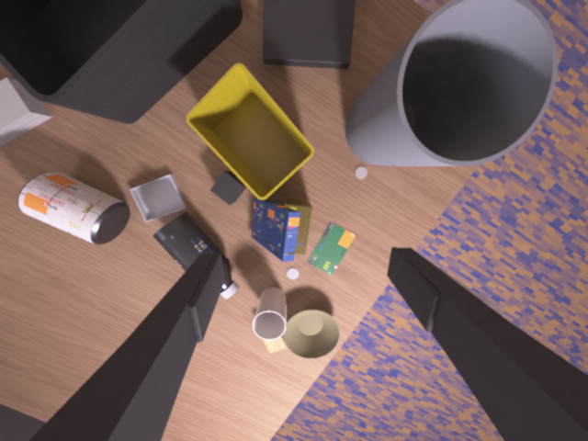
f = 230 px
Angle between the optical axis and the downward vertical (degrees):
13
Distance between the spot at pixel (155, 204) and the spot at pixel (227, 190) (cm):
14.0
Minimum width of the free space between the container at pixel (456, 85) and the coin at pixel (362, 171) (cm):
0.8
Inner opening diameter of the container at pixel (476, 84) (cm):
11.5
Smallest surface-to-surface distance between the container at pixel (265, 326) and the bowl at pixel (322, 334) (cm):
1.3
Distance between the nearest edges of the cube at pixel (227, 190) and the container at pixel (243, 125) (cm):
1.4
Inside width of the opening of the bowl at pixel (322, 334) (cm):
9.9
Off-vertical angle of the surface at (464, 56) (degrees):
1
